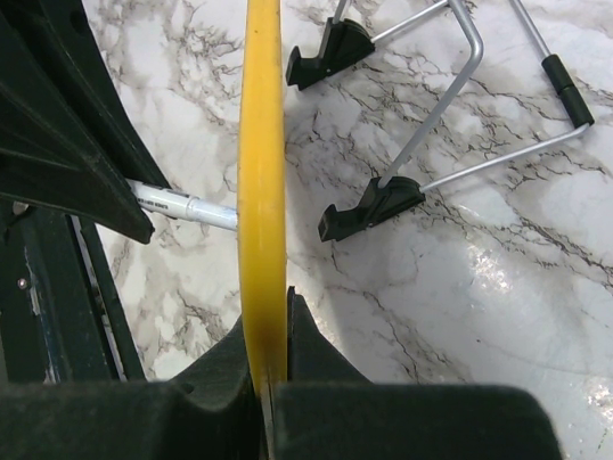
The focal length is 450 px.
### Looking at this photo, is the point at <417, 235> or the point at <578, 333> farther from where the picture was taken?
The point at <417, 235>

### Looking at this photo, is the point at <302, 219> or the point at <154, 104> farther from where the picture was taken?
The point at <154, 104>

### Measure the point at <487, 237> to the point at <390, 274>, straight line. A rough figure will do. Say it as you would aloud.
Seven centimetres

